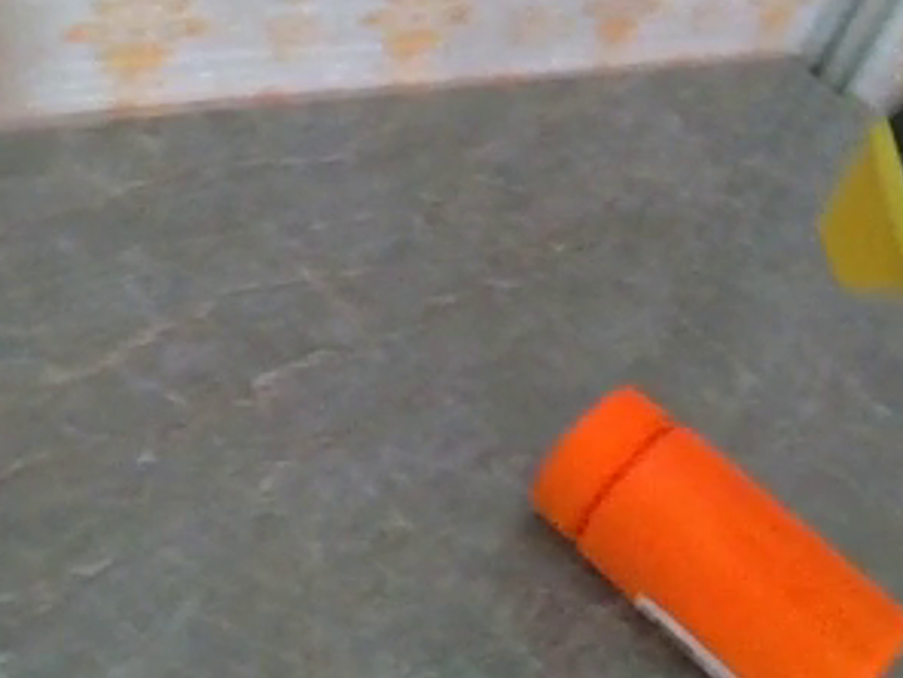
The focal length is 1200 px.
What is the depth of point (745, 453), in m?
0.455
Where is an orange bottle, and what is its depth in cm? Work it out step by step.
Position in the image: (721, 566)
Edges: (664, 624), (770, 502)
Size in pixels = sqrt((770 - 664)^2 + (624 - 502)^2) = 162 px
Real size: about 4.9 cm
Depth = focal length * real size / size in pixels = 1200 * 4.9 / 162 = 36.3 cm
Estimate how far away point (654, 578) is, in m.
0.357
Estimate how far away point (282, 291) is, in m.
0.450
